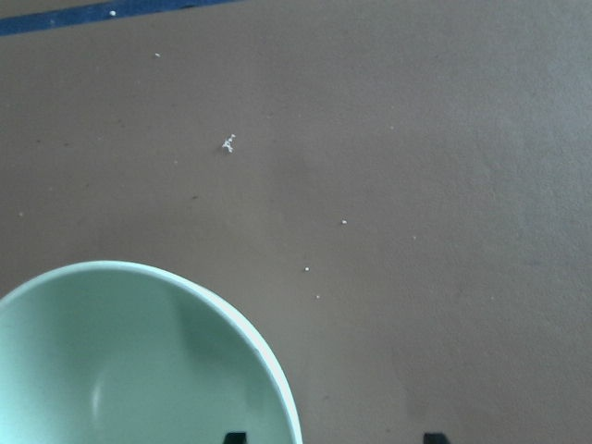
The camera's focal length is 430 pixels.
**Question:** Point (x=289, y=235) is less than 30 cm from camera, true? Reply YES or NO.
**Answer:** YES

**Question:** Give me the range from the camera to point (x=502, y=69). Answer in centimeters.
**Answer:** around 18.5 cm

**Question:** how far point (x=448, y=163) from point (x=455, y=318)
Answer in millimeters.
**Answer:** around 66 mm

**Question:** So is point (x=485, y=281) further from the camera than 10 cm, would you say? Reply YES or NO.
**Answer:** YES

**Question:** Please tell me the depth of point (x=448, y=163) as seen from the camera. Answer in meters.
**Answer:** around 0.186 m

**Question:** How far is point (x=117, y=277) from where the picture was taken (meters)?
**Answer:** around 0.152 m

